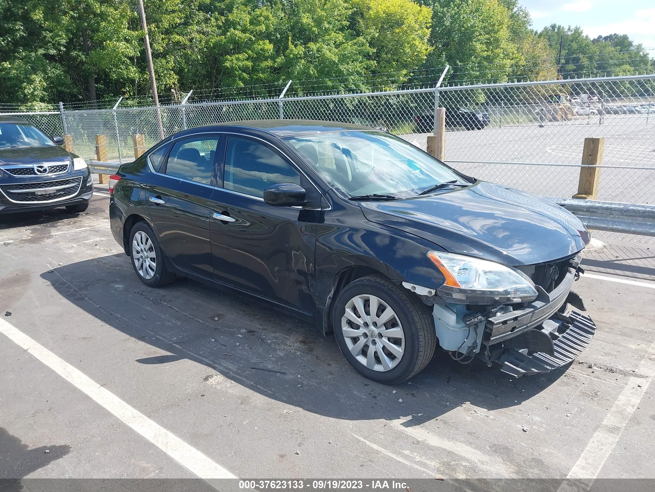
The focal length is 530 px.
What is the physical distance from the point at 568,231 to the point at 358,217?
1487 mm

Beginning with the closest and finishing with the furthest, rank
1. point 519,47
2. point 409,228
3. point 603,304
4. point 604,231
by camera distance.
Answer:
point 409,228, point 603,304, point 604,231, point 519,47

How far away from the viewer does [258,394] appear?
353cm

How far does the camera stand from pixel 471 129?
30.5 ft

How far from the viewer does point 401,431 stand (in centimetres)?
310

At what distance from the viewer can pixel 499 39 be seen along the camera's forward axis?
50844 mm

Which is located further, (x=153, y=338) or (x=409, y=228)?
(x=153, y=338)

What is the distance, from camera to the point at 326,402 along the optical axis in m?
3.41

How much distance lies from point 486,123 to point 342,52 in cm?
2439

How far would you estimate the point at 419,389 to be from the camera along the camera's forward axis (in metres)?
3.53

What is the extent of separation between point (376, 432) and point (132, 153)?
12996mm

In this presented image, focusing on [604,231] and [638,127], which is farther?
[638,127]

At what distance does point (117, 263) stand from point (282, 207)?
347 cm

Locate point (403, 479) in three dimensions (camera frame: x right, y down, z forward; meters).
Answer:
(0.39, 1.19, 2.71)

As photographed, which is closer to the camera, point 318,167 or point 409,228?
point 409,228

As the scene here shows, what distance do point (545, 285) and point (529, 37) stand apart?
8139 cm

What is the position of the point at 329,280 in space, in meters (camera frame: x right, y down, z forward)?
(0.02, 0.24, 3.78)

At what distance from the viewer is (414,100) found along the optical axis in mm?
10922

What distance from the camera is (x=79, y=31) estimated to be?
28328 mm

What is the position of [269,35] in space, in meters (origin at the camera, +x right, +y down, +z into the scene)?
(-3.45, -12.54, 31.73)

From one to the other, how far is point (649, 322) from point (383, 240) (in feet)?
8.66

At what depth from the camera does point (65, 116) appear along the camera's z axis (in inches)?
622

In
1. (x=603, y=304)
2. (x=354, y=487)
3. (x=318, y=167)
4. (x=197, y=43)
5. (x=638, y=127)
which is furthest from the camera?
(x=197, y=43)
